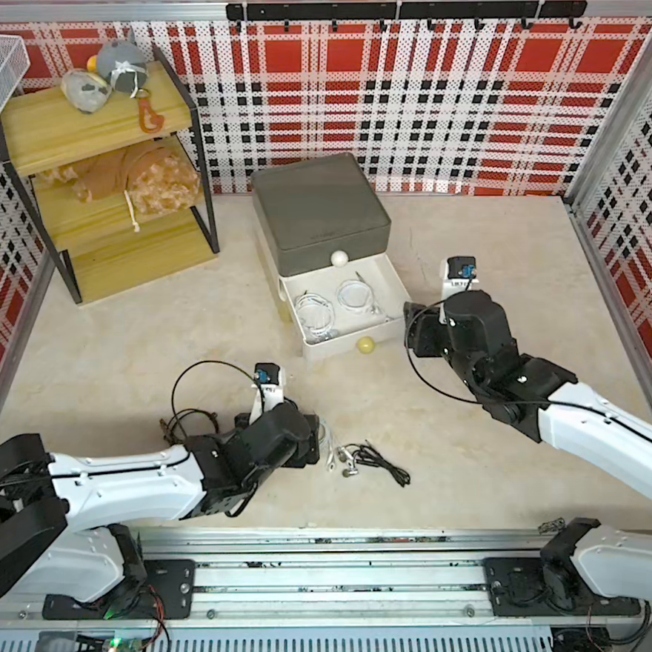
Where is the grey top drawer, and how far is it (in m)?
(316, 211), 0.923 m
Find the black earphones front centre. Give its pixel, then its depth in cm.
(364, 455), 86.9 cm
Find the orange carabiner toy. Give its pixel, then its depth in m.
(150, 121), 0.871 m
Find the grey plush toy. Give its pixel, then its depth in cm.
(123, 63), 87.6 cm
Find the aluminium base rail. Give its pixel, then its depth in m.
(294, 598), 0.746 m
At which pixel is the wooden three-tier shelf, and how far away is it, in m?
(119, 185), 0.923 m
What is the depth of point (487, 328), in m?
0.610
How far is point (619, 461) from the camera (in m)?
0.505
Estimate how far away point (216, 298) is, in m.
1.071
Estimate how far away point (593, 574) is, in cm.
62.1
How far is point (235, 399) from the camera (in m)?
0.929
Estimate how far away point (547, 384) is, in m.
0.589
